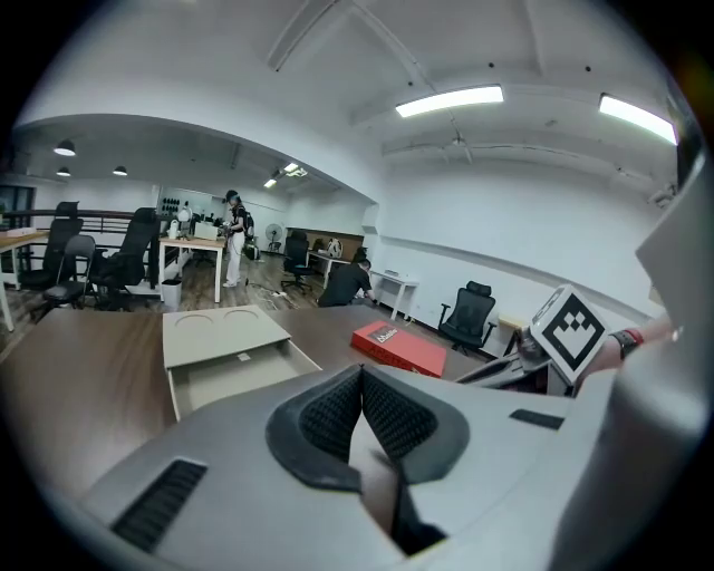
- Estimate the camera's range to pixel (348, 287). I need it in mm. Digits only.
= 1761
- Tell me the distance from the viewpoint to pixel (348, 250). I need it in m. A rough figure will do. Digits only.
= 4.05
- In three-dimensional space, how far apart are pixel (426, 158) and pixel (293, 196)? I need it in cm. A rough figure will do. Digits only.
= 482
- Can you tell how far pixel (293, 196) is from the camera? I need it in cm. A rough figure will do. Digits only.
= 558
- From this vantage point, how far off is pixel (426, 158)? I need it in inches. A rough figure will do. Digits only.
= 99
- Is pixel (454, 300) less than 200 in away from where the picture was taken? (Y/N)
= Y.
